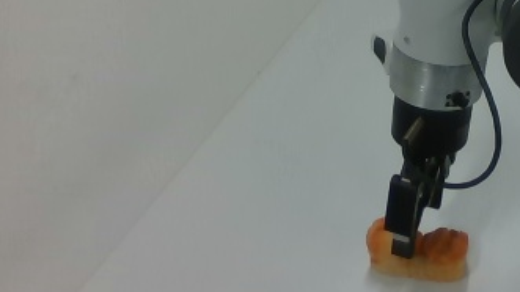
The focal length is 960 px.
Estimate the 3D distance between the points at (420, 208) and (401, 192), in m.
0.044
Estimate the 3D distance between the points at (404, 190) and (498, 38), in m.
0.162
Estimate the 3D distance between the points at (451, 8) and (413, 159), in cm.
16.2
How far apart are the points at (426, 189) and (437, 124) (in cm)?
7.7
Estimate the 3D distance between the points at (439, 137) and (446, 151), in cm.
1.9
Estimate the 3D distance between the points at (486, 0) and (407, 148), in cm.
16.5
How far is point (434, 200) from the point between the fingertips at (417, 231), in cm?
4.4
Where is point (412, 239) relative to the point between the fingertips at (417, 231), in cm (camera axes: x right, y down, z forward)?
-0.6, 0.0, -5.6
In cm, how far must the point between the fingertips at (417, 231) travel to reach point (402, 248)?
5.8
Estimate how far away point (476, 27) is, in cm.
81.9
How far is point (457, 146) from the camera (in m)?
0.891
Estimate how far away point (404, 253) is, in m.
0.925
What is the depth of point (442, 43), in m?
0.819
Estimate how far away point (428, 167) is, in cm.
89.8
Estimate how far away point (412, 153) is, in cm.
88.7
